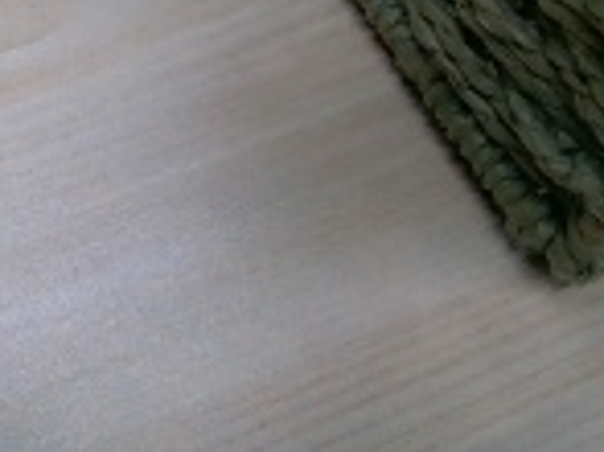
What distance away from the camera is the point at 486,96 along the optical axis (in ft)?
0.485

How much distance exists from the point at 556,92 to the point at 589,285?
3.5 cm

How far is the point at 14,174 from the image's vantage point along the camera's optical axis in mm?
139

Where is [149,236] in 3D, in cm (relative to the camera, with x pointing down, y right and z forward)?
(0.2, -2.4, 14.0)

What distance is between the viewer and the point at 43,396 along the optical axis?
0.124 m

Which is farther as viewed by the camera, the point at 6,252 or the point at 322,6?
the point at 322,6

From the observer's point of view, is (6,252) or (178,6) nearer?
(6,252)

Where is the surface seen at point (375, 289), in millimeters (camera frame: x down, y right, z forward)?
(10, 11, 144)

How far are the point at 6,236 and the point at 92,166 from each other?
0.061 feet

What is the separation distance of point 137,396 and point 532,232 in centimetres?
6.7

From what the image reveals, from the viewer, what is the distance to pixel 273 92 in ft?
0.520

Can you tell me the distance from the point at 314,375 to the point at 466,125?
0.051 m

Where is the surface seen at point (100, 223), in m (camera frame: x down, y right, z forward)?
(0.000, -0.032, 0.139)

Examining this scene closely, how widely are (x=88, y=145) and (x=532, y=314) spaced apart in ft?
0.254

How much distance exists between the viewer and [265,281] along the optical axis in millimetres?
141

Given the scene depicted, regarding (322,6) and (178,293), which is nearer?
(178,293)

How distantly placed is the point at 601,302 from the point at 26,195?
0.096 meters

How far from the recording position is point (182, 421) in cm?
12.7

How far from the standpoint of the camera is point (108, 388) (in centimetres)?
12.7

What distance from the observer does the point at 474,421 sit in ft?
0.452

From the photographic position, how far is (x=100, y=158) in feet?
0.473
